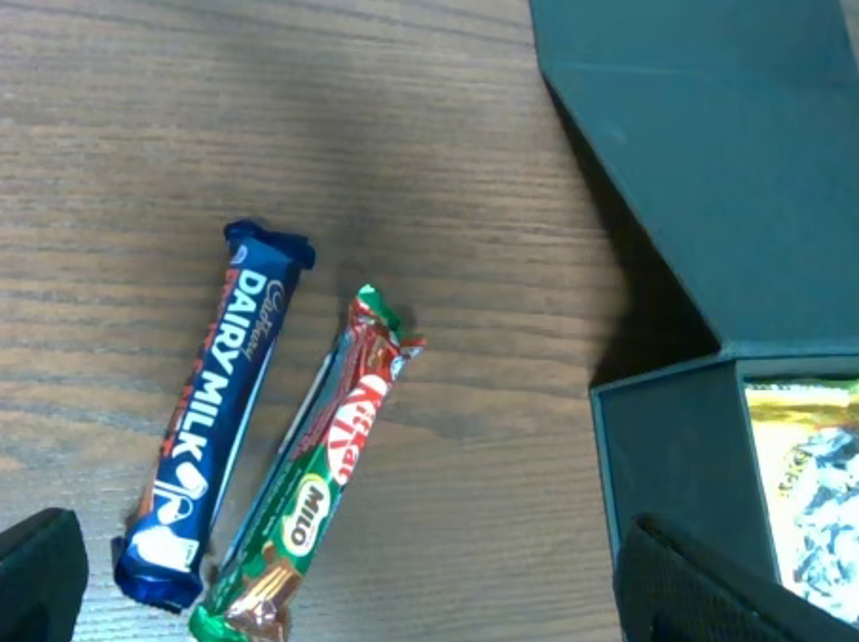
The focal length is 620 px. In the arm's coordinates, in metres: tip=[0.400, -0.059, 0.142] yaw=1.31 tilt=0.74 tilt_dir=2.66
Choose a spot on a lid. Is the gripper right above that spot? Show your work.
Lid: pixel (782, 182)
Spot straight below the gripper: (271, 514)
Error right in the image ≈ 0.217 m
Error up in the image ≈ 0.141 m
Image right, in the arm's axes = (cos(yaw), sin(yaw)) = (cos(1.31), sin(1.31)) = (0.258, 0.966)
Image up, in the arm's axes = (-sin(yaw), cos(yaw)) = (-0.966, 0.258)
Move = error right · image right + error up · image up = 0.217 · (0.258, 0.966) + 0.141 · (-0.966, 0.258) = (-0.080, 0.246) m
New position = tip + move = (0.400, -0.059) + (-0.080, 0.246) = (0.320, 0.187) m
Distance to move = √((-0.080)² + 0.246²) = 0.259 m
Lined up (within 0.02 m)? 0.259 ≥ 0.02, so no
